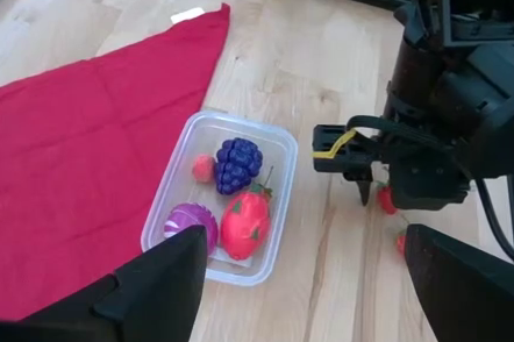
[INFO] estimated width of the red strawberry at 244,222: 4.6 cm
